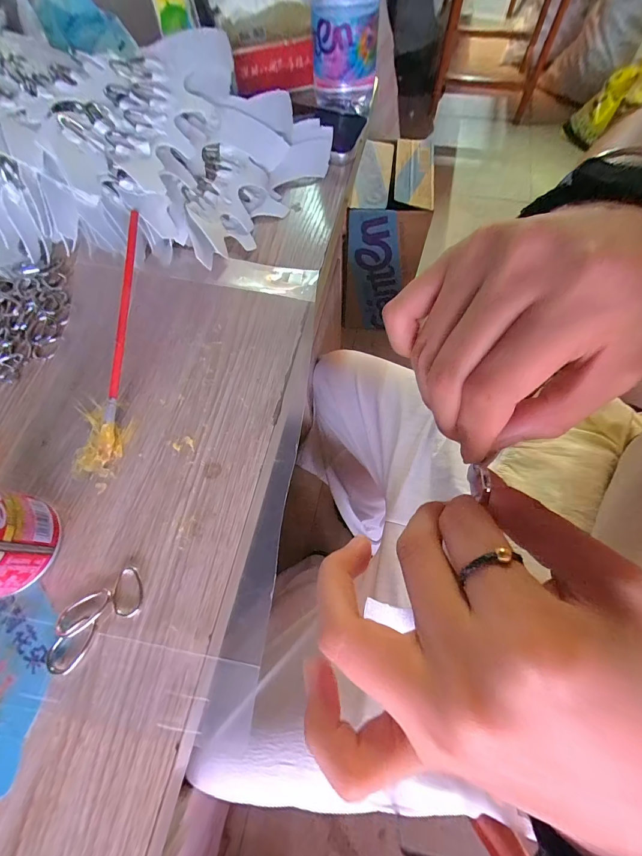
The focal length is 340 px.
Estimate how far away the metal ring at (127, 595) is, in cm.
21.3
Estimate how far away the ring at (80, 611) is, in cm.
20.6
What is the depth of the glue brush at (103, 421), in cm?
26.4
